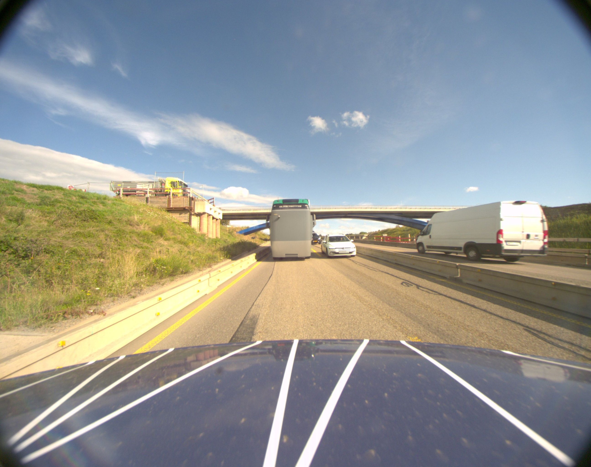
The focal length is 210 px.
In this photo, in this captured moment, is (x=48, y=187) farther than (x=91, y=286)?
Yes

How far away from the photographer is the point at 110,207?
638 inches

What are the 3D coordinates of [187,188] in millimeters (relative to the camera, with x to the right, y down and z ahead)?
(-13906, -6008, 26455)

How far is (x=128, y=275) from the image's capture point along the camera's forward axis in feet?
22.2

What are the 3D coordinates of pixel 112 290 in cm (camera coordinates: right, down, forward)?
(-501, 149, 563)

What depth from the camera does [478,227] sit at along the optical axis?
972 cm

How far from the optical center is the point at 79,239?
10255 mm

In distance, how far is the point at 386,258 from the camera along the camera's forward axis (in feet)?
35.4

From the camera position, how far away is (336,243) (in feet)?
46.4

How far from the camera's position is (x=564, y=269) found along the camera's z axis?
26.1 feet

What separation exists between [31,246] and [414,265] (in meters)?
13.7

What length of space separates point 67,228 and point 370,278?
1522 cm

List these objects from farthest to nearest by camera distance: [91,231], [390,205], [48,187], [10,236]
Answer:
[390,205] > [48,187] > [91,231] > [10,236]

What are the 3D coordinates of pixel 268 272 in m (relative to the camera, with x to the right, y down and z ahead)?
(-1.28, 1.65, 9.30)

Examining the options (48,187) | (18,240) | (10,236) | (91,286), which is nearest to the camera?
(91,286)

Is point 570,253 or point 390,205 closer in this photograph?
point 570,253

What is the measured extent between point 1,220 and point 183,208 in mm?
14395

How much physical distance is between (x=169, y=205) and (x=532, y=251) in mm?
28587

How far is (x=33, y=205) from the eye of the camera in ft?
38.3

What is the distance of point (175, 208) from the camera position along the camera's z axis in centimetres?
2385

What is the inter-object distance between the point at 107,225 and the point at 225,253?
23.7 feet

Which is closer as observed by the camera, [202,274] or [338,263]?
[202,274]

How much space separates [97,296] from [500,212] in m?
14.2
